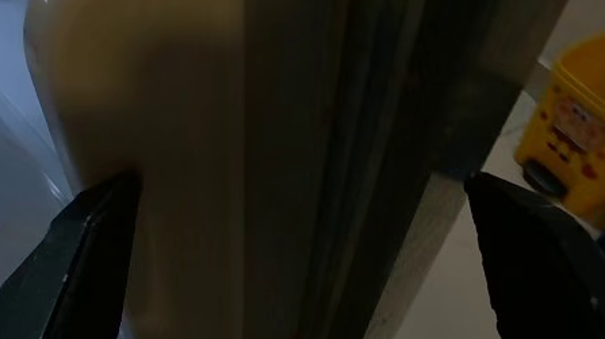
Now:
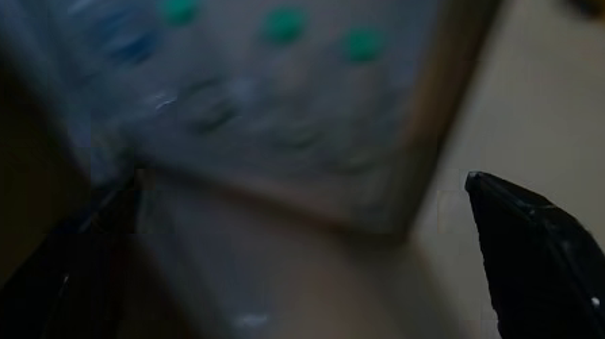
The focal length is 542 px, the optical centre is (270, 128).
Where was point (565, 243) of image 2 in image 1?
on the gripper
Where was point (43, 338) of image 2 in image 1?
on the gripper
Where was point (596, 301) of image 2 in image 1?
on the gripper
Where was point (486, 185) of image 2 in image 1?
on the gripper
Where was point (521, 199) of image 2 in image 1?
on the gripper
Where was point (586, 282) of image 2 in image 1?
on the gripper
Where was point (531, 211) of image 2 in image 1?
on the gripper
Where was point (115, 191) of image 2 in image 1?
on the gripper
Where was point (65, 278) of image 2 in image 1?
on the gripper
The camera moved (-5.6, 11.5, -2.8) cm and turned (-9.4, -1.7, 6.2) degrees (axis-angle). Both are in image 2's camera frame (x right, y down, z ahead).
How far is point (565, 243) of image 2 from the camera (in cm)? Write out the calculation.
In image 1: it moves with the camera, so can't triangulate
Depth: about 8.0 cm
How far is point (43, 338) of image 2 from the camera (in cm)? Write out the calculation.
In image 1: it moves with the camera, so can't triangulate
Depth: about 6.9 cm
